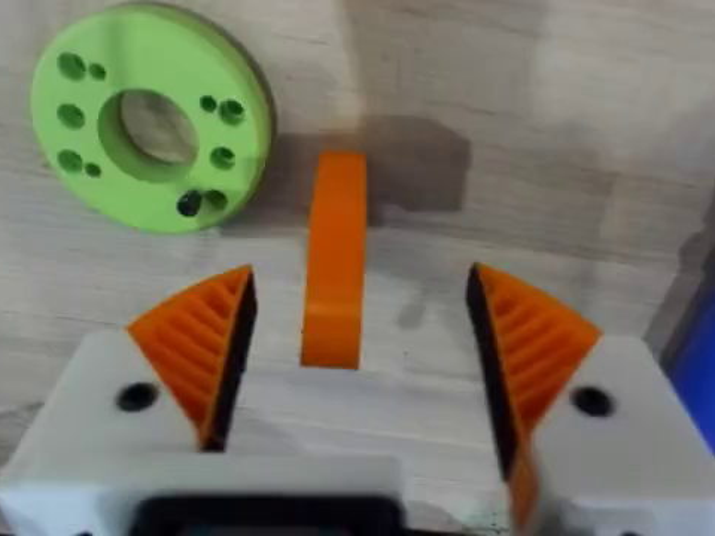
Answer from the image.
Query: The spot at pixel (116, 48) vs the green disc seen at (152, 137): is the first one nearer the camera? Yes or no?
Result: yes
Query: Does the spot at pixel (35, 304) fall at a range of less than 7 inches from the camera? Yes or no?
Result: no
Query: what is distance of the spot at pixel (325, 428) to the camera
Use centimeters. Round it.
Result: 33 centimeters
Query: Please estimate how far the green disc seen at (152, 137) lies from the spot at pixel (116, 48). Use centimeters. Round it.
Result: 4 centimeters
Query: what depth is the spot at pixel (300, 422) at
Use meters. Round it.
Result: 0.33 meters
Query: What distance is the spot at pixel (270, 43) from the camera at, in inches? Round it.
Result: 8 inches
